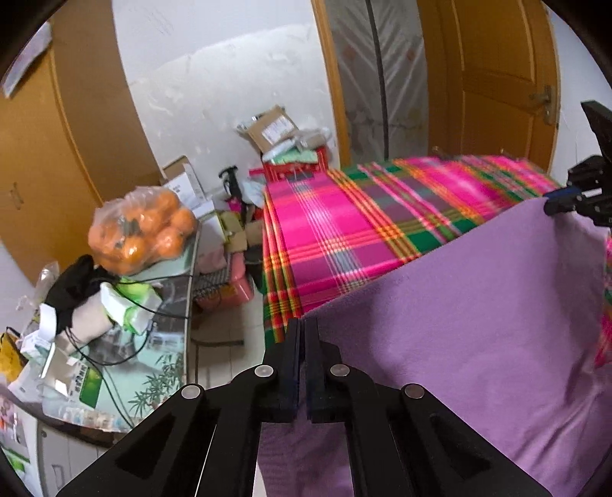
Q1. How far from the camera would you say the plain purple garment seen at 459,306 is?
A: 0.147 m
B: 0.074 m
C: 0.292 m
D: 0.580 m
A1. A: 0.147 m

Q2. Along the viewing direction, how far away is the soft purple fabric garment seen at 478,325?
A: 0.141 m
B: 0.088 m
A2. A: 0.141 m

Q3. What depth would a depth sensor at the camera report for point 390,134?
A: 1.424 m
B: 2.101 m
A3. A: 1.424 m

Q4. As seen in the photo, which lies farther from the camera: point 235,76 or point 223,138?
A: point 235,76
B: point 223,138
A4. B: point 223,138

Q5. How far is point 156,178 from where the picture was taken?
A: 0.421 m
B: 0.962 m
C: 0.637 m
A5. B: 0.962 m

